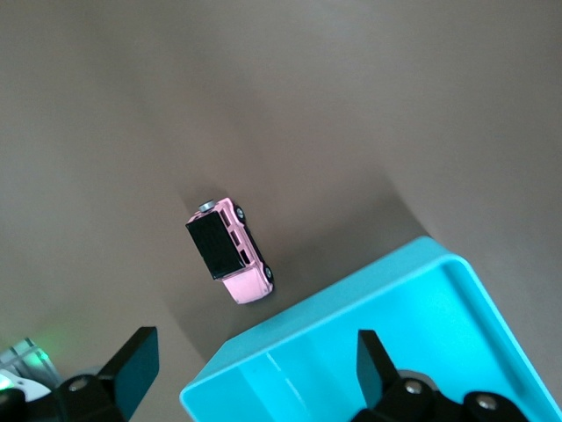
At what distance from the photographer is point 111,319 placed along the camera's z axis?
0.485 m

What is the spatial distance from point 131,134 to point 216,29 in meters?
0.162

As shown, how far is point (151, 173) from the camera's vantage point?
16.77 inches

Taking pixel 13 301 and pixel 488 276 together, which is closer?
pixel 488 276

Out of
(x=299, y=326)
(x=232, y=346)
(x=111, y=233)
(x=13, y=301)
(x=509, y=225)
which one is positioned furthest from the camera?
(x=13, y=301)

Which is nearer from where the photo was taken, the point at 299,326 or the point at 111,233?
the point at 299,326

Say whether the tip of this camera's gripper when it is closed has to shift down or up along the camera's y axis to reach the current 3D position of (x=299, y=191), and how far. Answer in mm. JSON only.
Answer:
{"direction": "up", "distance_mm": 84}

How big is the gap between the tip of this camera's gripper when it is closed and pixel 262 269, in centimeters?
24.0

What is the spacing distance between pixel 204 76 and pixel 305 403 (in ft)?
1.424

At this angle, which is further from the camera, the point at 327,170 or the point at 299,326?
the point at 327,170

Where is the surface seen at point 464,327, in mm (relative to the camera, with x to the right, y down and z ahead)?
(211, 133, 391)

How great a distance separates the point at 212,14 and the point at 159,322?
39.5 cm

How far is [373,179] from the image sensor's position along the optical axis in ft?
1.234

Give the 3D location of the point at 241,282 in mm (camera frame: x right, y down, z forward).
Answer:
(-48, 82, 398)

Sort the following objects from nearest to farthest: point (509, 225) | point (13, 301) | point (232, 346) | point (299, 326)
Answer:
1. point (299, 326)
2. point (509, 225)
3. point (232, 346)
4. point (13, 301)

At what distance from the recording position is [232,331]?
45.2cm

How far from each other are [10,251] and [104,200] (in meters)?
0.186

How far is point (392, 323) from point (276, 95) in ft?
0.982

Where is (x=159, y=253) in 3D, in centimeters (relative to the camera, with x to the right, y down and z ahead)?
(-16.4, 5.4, 44.8)

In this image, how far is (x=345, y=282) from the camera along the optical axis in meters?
0.384

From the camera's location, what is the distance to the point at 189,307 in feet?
1.498

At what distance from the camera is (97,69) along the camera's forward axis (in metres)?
0.411

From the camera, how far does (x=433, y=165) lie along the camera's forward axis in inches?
14.22

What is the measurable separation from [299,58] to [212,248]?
0.745 ft

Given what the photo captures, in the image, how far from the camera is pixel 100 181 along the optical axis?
17.40 inches

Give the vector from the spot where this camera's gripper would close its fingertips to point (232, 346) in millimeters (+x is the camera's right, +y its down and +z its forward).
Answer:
(-51, 102, 245)

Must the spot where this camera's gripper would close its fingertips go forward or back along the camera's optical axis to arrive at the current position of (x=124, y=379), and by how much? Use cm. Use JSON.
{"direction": "back", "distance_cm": 4.6}
